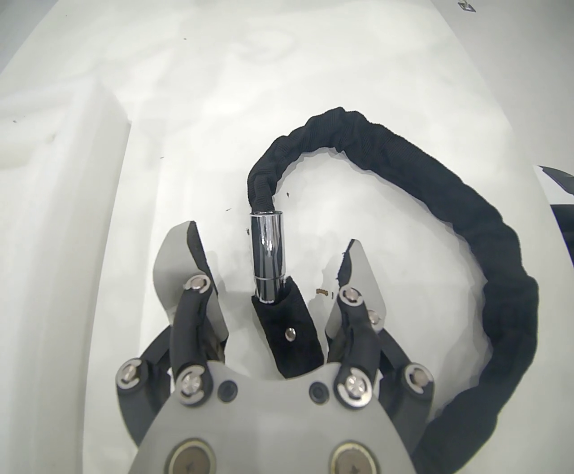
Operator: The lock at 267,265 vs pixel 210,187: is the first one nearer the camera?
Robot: yes
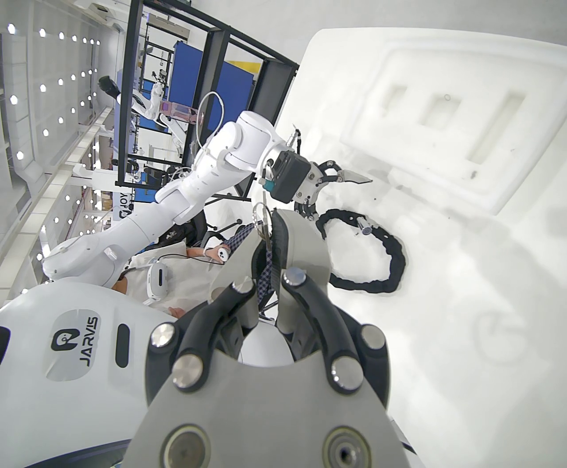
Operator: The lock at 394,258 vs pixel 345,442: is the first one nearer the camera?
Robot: no
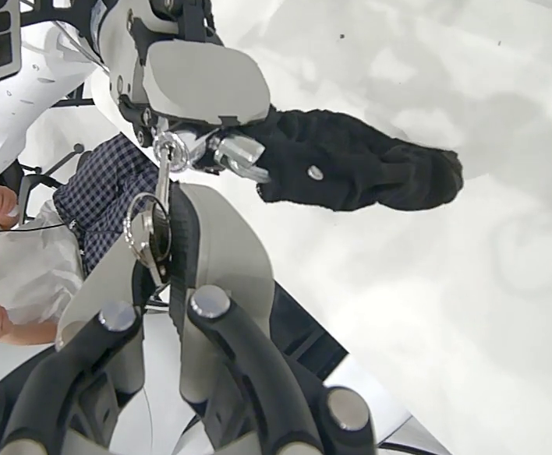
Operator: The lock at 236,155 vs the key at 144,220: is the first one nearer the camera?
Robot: no
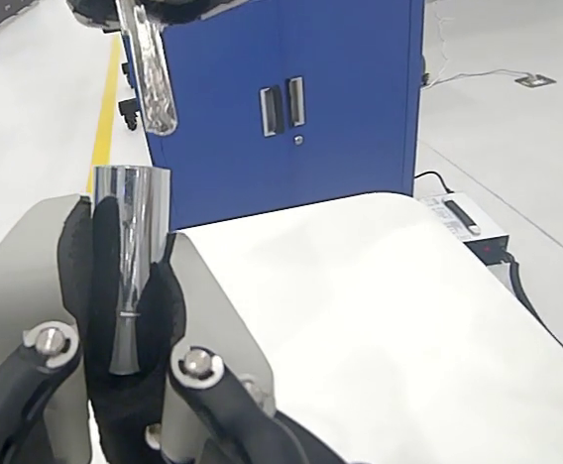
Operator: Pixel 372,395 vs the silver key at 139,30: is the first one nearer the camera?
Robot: no
